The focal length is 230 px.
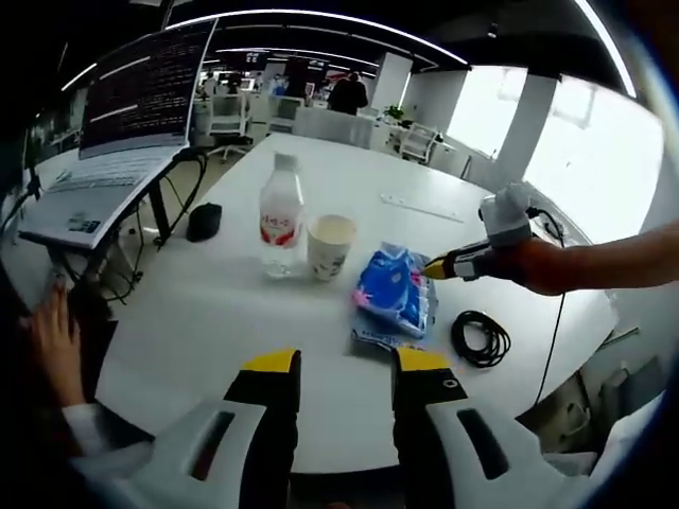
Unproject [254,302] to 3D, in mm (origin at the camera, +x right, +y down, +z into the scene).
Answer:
(-119, 65, 269)

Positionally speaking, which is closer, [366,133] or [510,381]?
[510,381]

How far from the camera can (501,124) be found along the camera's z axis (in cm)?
250.9

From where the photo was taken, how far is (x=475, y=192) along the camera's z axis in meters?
1.059

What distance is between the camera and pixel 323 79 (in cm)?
258.0

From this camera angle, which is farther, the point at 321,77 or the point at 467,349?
the point at 321,77

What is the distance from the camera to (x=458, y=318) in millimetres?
314

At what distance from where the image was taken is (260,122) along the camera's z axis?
3155 mm

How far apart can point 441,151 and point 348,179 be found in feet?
10.492

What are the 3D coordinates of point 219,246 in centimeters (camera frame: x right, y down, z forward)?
(-20.7, -1.0, 32.4)

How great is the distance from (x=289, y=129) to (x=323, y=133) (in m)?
1.608

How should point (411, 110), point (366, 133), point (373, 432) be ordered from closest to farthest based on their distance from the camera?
point (373, 432), point (366, 133), point (411, 110)

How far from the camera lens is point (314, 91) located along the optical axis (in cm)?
270.3

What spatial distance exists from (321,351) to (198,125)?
3.537 meters

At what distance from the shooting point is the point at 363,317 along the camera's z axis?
27.8 cm

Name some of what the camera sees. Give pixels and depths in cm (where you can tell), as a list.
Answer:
- laptop [116, 138]
- blue plastic packet [396, 292]: 30.1 cm
- water bottle [280, 216]
- paper cup [330, 244]: 27.2 cm
- black coiled cable [479, 336]
- thin white strip [420, 208]: 63.3 cm

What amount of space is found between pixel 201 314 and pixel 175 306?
0.137 ft

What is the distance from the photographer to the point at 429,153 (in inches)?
123.51
